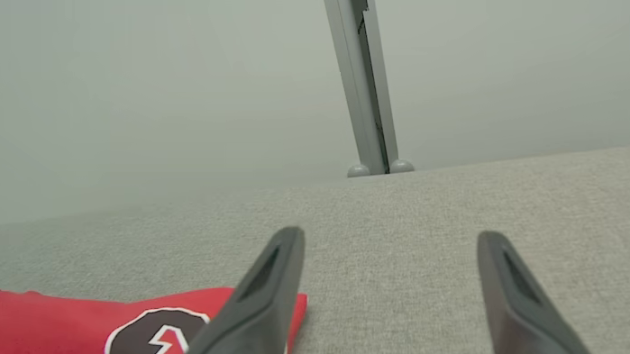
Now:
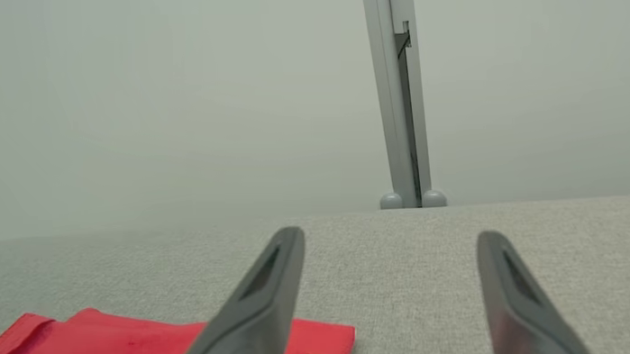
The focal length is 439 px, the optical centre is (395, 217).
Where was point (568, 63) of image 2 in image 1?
[529, 22]
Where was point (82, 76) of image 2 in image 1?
[25, 57]
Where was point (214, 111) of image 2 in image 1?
[167, 88]
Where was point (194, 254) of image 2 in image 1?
[145, 232]
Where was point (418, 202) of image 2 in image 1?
[385, 171]
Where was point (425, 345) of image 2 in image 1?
[378, 306]
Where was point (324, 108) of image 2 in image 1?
[282, 80]
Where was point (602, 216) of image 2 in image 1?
[562, 172]
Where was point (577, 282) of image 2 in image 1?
[533, 236]
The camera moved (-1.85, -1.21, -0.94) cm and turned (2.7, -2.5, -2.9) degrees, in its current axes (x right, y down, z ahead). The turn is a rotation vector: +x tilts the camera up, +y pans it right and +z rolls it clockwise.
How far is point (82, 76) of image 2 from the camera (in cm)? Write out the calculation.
Same point in image 1: (25, 57)
Lens distortion: too large to triangulate
Depth ~ 70.0 cm
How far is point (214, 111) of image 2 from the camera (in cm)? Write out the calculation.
Same point in image 1: (167, 88)
Lens distortion: small
Without the rotation = (167, 88) rotated by (-2.7, 2.5, 2.9) degrees = (200, 102)
Shift in x = 200 - 214 = -14 px
Pixels from centre = 200 - 395 = -195 px
Depth = (focal length * move right - pixels from centre * move ahead) / shift = (439 * (-1.85) - (-195) * (-0.94)) / (-14) = (-812.15 - 183.3) / (-14) = -995.45 / (-14) = 71.1 cm
